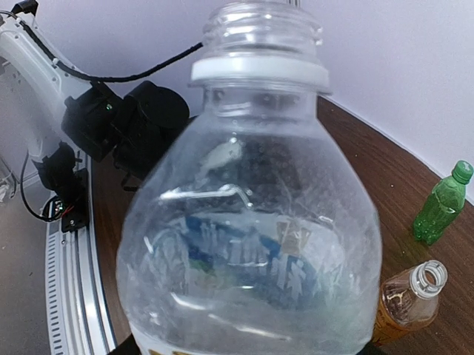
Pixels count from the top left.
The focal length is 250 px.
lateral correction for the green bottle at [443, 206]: right
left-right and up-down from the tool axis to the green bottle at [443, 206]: right 0.30 metres / down 0.07 metres
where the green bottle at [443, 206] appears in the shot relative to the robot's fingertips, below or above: above
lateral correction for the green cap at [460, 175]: right
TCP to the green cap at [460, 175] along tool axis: 0.17 metres
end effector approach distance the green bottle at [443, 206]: 0.18 metres
